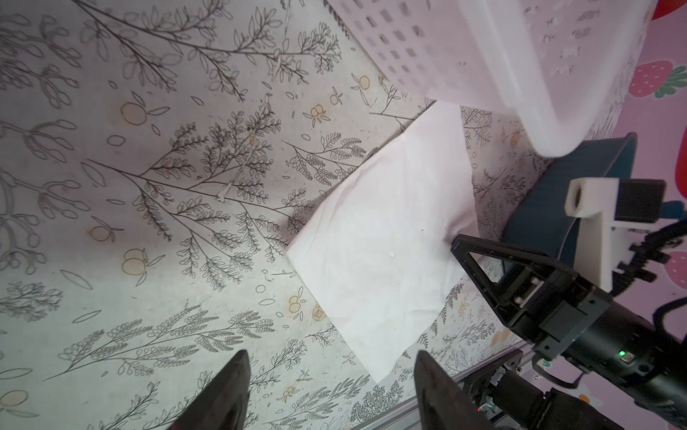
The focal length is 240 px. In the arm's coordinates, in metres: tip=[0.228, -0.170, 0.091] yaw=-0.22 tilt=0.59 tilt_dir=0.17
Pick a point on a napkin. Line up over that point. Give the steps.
Napkin: pixel (386, 241)
Where the gripper would land: (265, 278)
Gap right in the image ≈ 0.108 m
Gap up in the image ≈ 0.006 m
Image right, in the arm's axes = (cos(yaw), sin(yaw)) = (cos(-0.22), sin(-0.22)) = (0.976, -0.218)
Image up, in the arm's axes = (-sin(yaw), cos(yaw)) = (0.218, 0.976)
Move = gap right × image right + gap up × image up = 0.108 × (0.976, -0.218) + 0.006 × (0.218, 0.976) = (0.107, -0.018) m
Goal = tip + move = (0.228, -0.170) + (0.107, -0.018) = (0.335, -0.188) m
Distance to move = √(0.107² + (-0.018)²) = 0.109 m
Already lined up (within 0.02 m)? 0.109 ≥ 0.02, so no
